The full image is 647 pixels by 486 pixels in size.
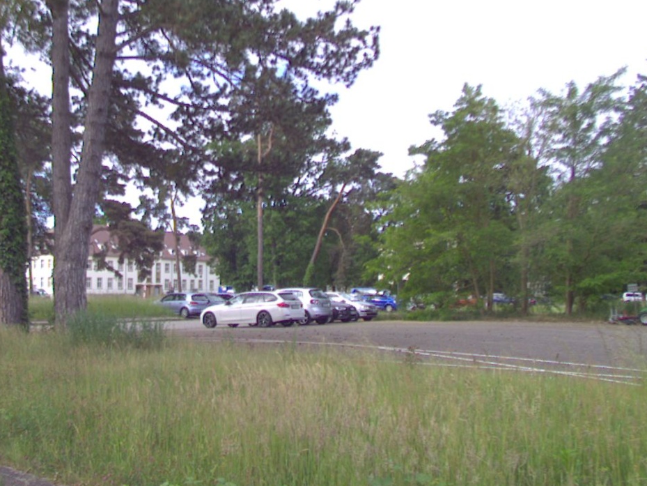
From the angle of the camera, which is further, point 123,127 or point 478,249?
point 478,249

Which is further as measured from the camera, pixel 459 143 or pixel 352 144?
pixel 459 143

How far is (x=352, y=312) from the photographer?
32.1 metres

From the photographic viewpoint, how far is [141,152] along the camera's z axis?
20248 millimetres

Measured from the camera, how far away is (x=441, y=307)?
35244 mm

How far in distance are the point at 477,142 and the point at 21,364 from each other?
24740 mm

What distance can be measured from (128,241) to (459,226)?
19783 mm

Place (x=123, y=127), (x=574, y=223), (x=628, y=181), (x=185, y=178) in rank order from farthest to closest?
1. (x=628, y=181)
2. (x=574, y=223)
3. (x=185, y=178)
4. (x=123, y=127)

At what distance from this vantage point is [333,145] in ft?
53.5

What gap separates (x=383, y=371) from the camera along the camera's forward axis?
8.85 m

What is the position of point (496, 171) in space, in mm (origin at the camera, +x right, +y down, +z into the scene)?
(6994, -2855, 30471)

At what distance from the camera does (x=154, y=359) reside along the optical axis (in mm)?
10628

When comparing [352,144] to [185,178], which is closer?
[352,144]

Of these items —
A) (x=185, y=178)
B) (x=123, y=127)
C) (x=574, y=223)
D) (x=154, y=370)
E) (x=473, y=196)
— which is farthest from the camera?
(x=473, y=196)

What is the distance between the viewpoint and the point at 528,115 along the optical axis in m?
33.3

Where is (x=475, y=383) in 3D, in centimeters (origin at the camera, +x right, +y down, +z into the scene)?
(168, 155, 821)

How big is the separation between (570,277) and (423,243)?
22.6 ft

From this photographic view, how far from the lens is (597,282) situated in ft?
95.1

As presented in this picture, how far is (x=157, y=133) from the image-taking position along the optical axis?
2010cm

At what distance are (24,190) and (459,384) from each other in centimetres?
1143

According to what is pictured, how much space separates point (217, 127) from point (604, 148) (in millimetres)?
18587

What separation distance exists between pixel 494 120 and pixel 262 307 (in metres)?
14.8

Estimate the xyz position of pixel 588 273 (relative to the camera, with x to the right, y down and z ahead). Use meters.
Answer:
(10.97, 1.29, 31.65)
